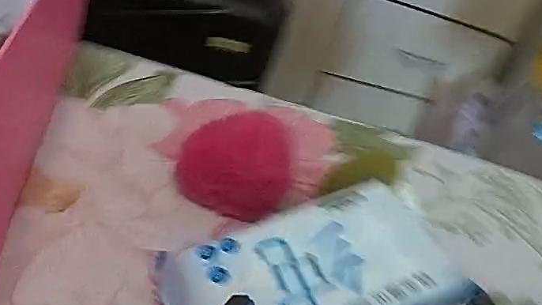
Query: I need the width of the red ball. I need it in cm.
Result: 5.8 cm
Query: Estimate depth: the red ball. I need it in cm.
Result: 28.4 cm
